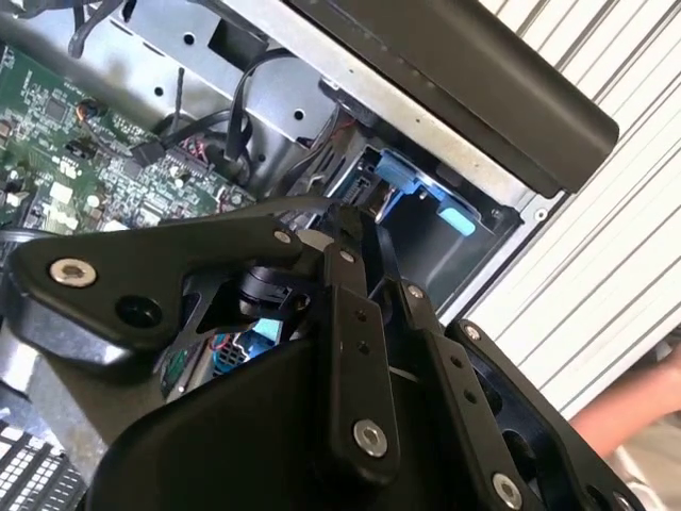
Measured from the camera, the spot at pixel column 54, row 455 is 35.5cm away.
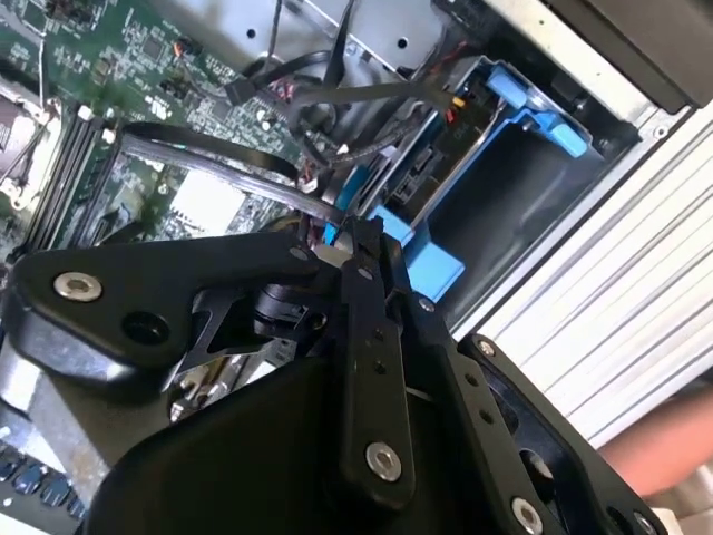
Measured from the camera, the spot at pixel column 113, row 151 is 32.1cm away.
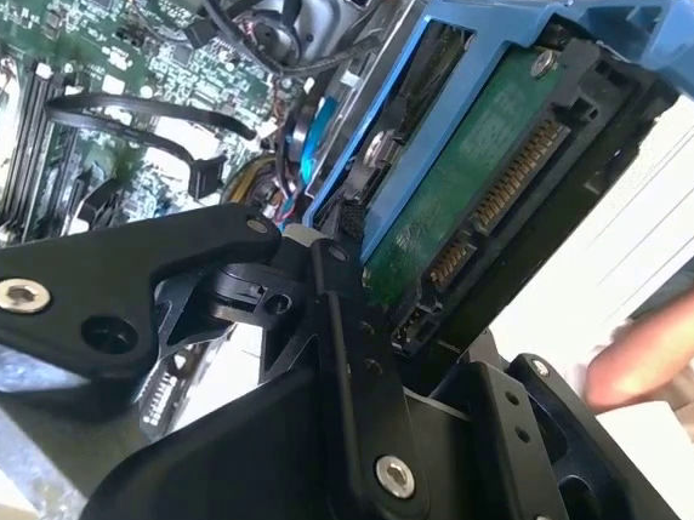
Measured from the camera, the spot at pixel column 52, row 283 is 6.8cm away.
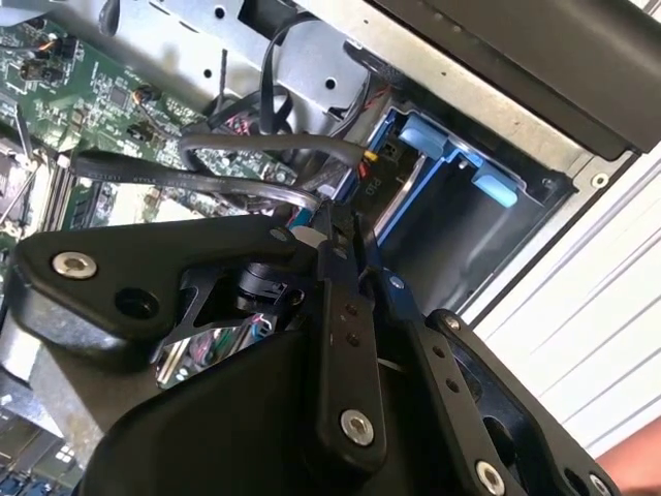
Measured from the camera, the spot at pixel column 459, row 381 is 8.4cm away.
